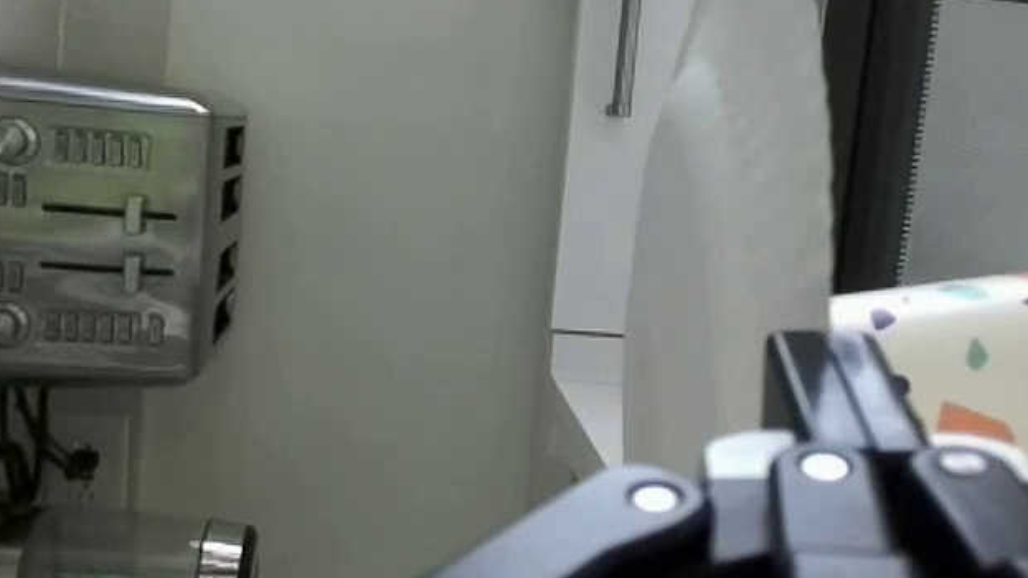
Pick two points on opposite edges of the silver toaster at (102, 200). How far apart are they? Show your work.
Real size ≈ 24.2 cm
Endpoints: (92, 382), (110, 85)
Apparent size = √((110 − 92)² + (382 − 85)²) = 298 px
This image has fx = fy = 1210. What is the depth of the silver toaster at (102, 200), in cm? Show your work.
Distance from the camera = focal length × real size / apparent size = 1210 × 24.2 / 298 = 98.3 cm
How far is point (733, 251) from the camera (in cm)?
18.6
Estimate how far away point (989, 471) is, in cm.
12.6
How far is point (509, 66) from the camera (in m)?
1.314
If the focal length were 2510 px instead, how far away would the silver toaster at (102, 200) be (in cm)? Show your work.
Distance from the camera = focal length × real size / apparent size = 2510 × 24.2 / 298 = 203.8 cm
